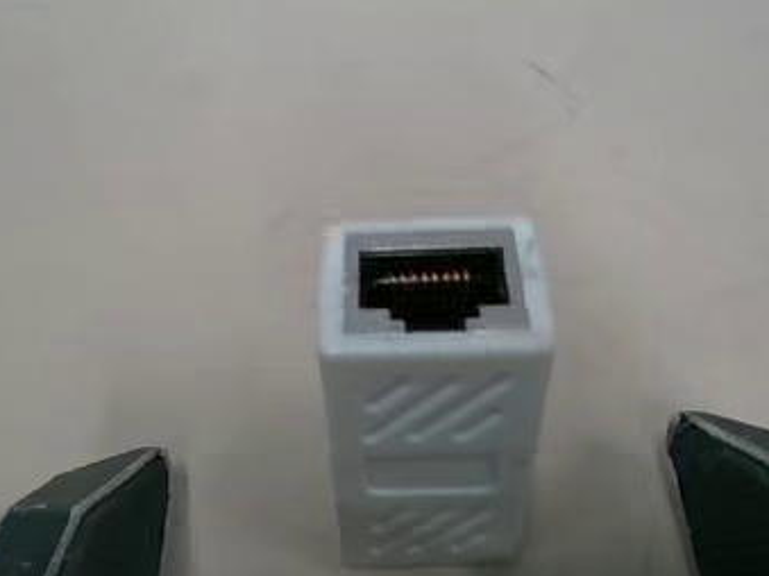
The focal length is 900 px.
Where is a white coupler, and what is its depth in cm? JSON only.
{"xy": [432, 384], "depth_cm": 8.1}
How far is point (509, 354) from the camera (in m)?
0.078
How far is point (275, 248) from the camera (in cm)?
13.0
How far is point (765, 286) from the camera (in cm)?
11.9
